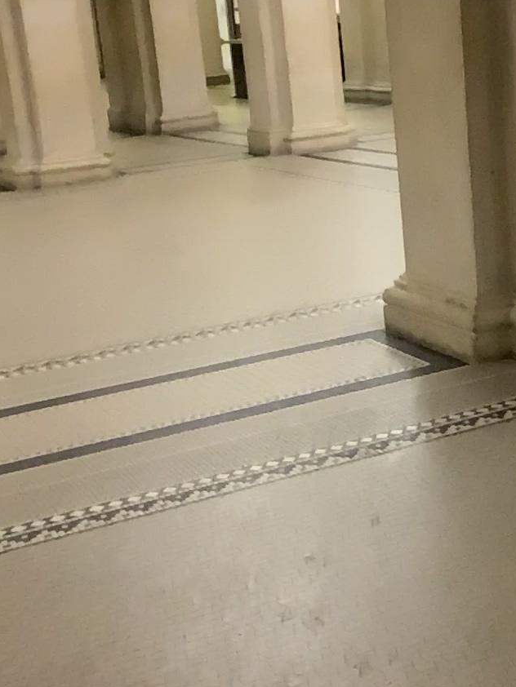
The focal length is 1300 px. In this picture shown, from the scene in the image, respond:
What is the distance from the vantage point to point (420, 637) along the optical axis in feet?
10.2

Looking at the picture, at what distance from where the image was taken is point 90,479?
447 cm

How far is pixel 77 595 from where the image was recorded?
11.7 feet

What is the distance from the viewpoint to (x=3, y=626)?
3.45 m

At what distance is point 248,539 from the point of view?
3817 mm

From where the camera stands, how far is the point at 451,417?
4.70 meters

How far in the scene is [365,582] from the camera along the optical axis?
3.44 meters
